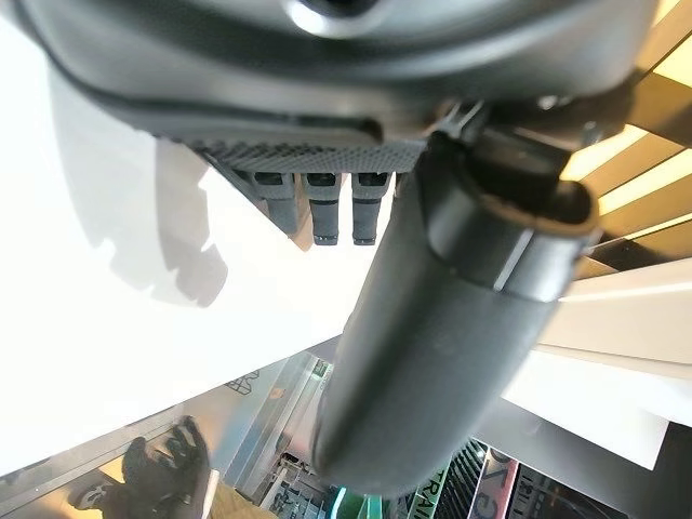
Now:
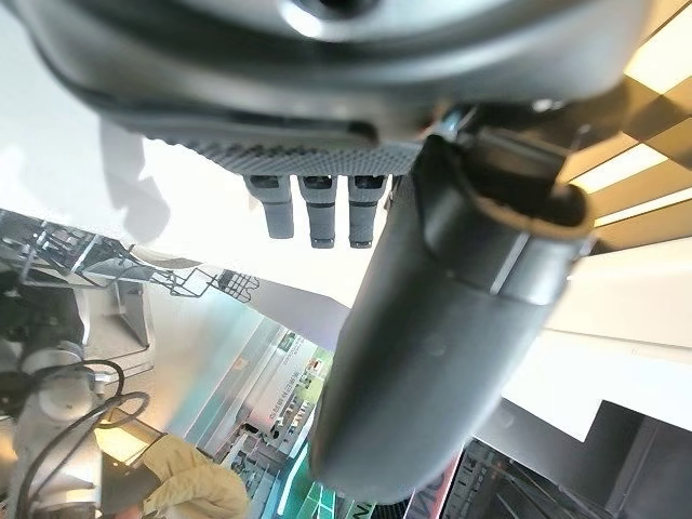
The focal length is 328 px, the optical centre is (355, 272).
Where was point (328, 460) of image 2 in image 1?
on the gripper
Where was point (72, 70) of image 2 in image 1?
on the gripper
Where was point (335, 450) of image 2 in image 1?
on the gripper
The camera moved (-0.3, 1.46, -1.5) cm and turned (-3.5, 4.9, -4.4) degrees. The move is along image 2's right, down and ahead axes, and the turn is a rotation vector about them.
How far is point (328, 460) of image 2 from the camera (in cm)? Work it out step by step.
Same point in image 1: it moves with the camera, so can't triangulate
Depth by eye: about 8.2 cm
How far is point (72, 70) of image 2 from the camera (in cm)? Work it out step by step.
Same point in image 1: it moves with the camera, so can't triangulate
Depth by eye: about 4.7 cm
